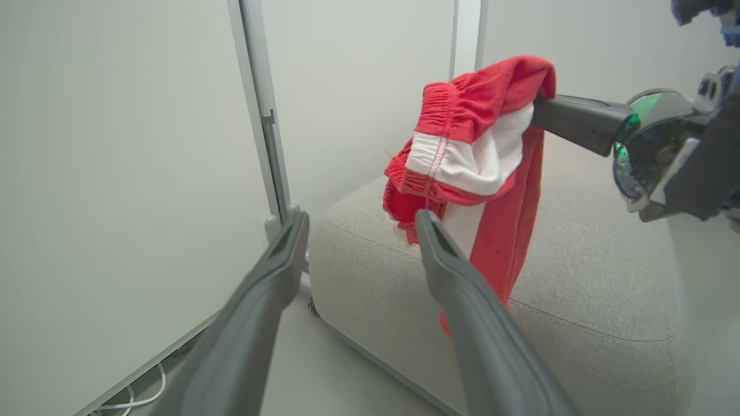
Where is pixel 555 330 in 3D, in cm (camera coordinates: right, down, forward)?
(20.2, 14.4, 30.2)

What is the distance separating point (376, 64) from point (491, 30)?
687 millimetres

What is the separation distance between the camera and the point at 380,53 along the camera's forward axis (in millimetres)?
949

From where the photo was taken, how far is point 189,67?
51.0cm

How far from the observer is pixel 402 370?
0.467m

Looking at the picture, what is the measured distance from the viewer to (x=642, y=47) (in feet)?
2.936

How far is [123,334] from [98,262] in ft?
0.514

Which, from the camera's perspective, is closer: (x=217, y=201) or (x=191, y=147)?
(x=191, y=147)

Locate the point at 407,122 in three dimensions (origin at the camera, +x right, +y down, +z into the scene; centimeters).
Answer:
(15.8, -32.5, 120.5)

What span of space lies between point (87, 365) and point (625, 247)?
0.874 metres

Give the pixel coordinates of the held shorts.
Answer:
[480, 156]

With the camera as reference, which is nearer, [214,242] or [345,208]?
[345,208]

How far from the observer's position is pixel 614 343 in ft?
0.911

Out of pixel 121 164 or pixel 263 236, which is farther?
pixel 263 236

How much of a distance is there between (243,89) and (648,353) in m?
0.758

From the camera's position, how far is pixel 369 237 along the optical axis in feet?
1.523

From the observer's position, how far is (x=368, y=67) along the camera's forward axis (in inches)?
36.15

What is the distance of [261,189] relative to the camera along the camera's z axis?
0.701 metres
